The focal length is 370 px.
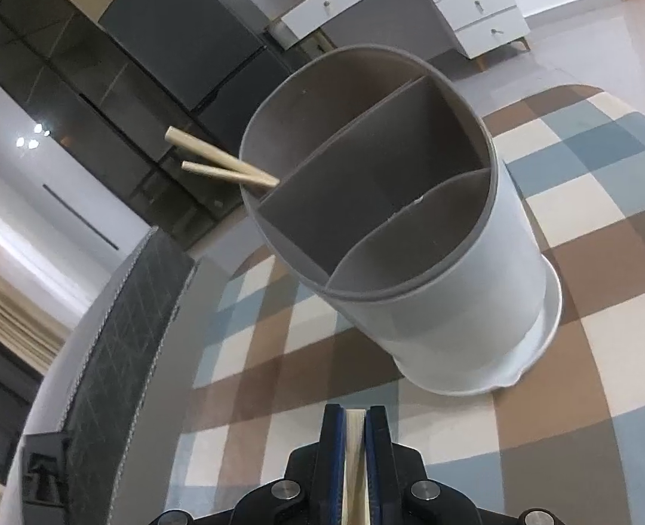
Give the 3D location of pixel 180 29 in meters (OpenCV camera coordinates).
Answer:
(-0.630, -1.040, 1.292)

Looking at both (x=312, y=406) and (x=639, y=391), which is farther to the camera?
(x=312, y=406)

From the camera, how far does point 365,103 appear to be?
7.17 inches

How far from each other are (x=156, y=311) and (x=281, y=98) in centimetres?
90.3

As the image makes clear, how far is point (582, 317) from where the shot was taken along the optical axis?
16.8 centimetres

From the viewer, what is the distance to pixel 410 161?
16.9 centimetres

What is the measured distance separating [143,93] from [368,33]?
3.908 feet

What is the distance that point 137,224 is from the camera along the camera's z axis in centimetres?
214.5

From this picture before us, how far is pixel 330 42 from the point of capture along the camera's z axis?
1.660 m

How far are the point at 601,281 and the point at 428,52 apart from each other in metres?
2.011

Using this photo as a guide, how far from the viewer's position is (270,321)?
0.389 meters

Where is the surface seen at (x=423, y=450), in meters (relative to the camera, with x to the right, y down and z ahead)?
(0.056, 0.105, 0.182)

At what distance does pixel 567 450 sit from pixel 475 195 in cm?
12.7

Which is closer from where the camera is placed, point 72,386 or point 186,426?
point 186,426

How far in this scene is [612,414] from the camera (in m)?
0.124

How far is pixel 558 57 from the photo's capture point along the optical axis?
1116 millimetres

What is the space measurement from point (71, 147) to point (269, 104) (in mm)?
2276

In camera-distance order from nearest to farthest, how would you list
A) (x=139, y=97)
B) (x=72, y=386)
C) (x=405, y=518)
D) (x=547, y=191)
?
(x=405, y=518)
(x=547, y=191)
(x=72, y=386)
(x=139, y=97)

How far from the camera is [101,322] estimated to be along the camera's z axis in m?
0.809

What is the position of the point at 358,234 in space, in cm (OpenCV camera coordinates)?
(1.8, -1.4, 18.6)

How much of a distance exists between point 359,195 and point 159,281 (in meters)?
0.961

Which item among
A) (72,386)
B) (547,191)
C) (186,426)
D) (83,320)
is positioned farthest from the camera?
(83,320)

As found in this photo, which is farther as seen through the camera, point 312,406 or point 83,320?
point 83,320
